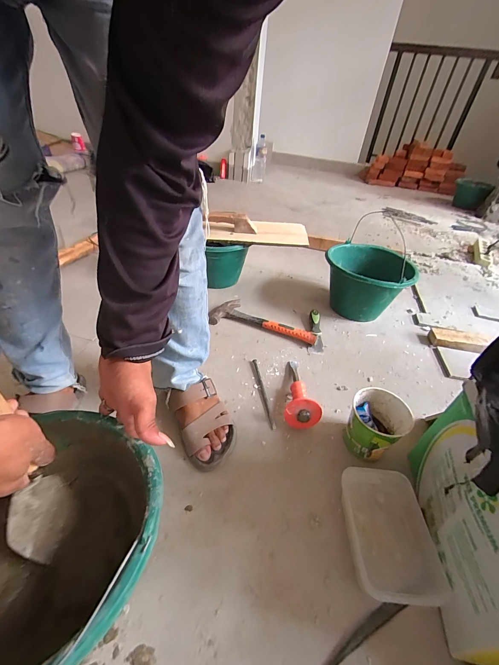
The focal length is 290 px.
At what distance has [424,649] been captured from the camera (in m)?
0.39

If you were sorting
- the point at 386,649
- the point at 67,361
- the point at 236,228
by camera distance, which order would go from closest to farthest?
the point at 386,649 → the point at 67,361 → the point at 236,228

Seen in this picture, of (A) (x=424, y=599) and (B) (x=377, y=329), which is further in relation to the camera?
(B) (x=377, y=329)

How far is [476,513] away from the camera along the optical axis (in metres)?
0.37

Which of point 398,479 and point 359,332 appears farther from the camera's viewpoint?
point 359,332

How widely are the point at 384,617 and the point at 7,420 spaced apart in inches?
21.11

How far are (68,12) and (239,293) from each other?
2.535 ft

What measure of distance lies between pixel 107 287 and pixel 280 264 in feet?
3.37

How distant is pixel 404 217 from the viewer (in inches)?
80.19

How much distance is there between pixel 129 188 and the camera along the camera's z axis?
0.882 ft

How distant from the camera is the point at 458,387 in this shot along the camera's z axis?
77.9 centimetres

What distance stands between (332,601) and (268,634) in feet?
0.33

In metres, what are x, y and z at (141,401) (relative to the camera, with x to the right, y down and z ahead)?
(-0.114, 0.073, 0.308)

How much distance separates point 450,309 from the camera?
3.568ft

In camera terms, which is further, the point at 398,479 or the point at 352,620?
the point at 398,479

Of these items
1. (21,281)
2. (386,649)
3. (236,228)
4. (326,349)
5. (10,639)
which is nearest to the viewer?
(10,639)

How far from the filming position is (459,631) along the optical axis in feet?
1.27

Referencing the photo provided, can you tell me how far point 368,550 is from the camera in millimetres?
424

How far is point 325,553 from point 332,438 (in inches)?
8.42

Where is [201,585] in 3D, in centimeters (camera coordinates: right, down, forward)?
(-6.9, 36.5, 42.1)

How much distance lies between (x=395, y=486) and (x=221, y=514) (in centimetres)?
29.9

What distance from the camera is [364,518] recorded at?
460mm

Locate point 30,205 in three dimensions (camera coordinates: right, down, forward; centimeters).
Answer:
(-32.3, -18.8, 42.9)
